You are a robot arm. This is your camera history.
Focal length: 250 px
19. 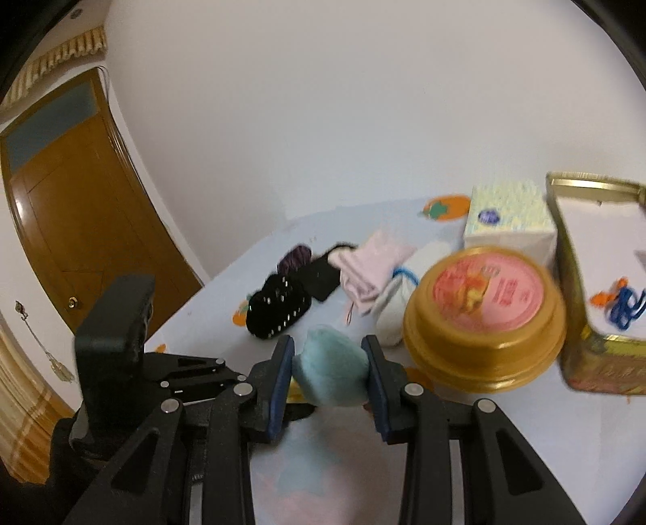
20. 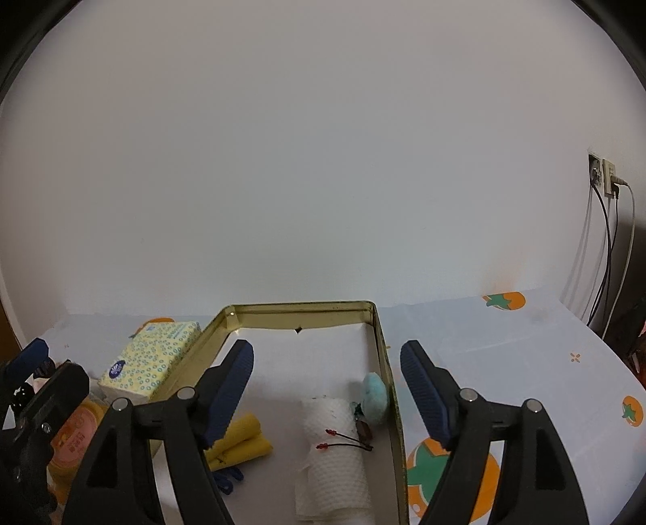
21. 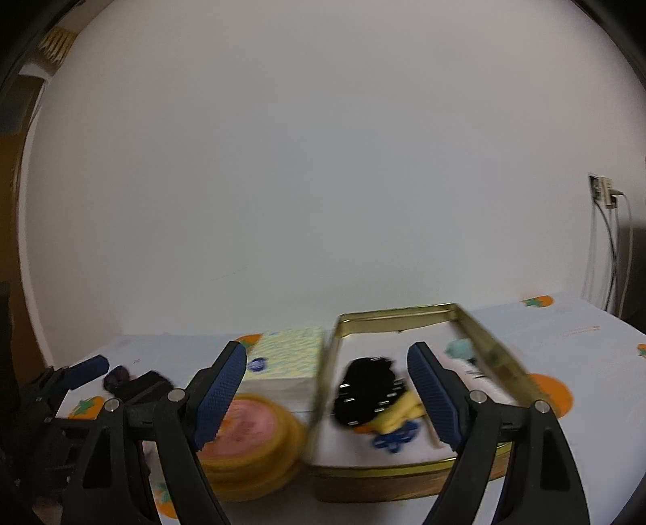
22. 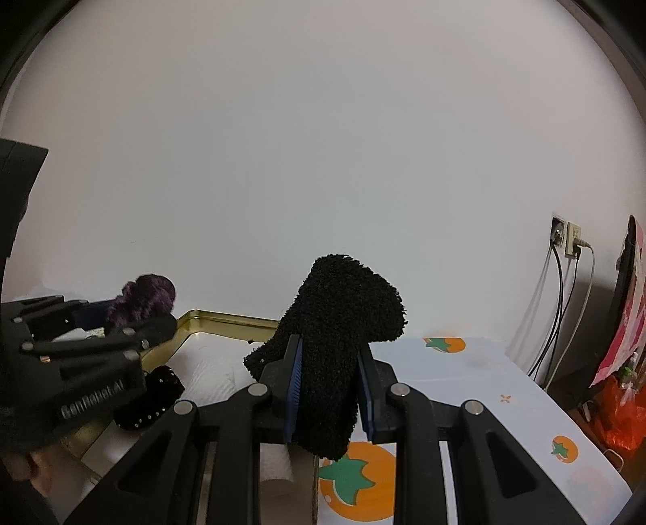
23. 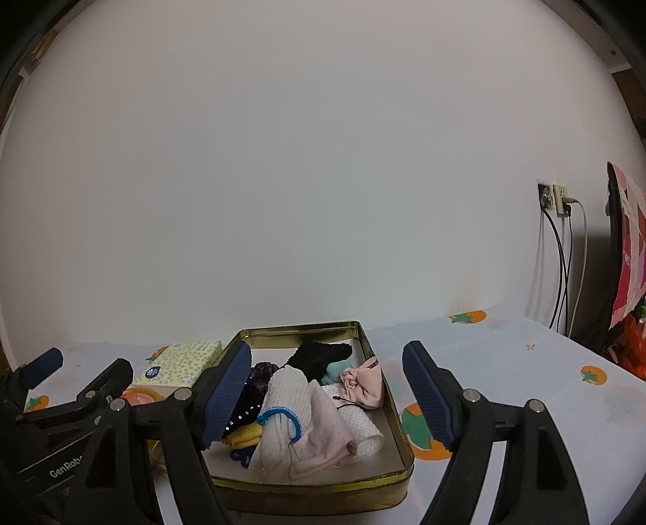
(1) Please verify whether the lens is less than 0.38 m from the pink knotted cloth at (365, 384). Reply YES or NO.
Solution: YES.
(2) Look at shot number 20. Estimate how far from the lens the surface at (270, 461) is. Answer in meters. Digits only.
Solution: 0.154
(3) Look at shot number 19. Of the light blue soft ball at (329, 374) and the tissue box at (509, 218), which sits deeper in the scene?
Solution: tissue box
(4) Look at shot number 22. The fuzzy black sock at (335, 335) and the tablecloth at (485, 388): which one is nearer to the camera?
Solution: fuzzy black sock
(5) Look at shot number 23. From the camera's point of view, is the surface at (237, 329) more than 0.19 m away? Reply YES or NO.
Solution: YES.
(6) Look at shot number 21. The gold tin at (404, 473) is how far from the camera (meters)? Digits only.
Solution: 0.122
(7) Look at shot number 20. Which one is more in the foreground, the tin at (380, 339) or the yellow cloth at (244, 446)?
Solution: yellow cloth
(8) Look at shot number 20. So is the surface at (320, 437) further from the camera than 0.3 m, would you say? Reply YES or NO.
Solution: NO.
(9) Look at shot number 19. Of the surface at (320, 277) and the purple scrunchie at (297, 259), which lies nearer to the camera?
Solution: surface at (320, 277)
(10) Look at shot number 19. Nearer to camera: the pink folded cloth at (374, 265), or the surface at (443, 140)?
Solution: pink folded cloth at (374, 265)
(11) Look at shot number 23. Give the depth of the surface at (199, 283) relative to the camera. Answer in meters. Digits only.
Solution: 0.413
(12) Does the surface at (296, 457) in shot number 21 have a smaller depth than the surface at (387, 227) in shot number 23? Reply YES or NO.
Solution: YES.
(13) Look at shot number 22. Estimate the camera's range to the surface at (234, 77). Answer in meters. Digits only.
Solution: 0.277
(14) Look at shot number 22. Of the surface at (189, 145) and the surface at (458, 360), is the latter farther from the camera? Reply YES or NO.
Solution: YES.
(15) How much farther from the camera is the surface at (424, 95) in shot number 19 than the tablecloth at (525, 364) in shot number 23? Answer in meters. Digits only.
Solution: 0.040
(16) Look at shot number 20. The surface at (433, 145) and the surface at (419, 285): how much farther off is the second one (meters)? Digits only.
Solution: 0.086
